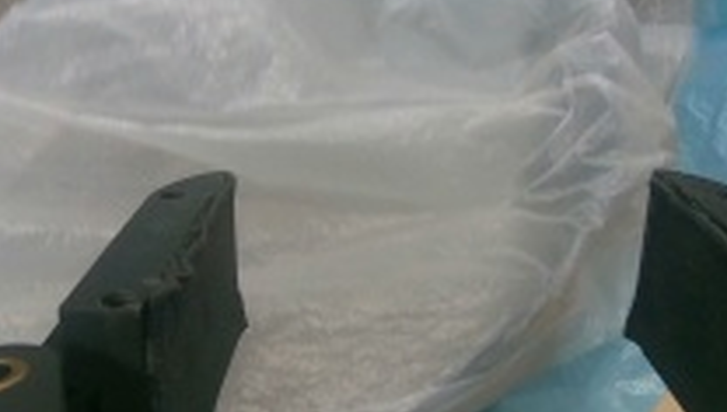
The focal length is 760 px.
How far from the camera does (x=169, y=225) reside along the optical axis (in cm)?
8.1

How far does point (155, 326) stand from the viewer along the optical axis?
0.224ft

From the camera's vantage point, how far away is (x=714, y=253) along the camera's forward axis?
79 mm

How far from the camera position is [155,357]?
0.223 ft

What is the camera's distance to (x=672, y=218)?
0.086 metres

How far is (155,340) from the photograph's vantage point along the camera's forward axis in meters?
0.068

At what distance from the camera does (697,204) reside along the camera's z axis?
0.273ft
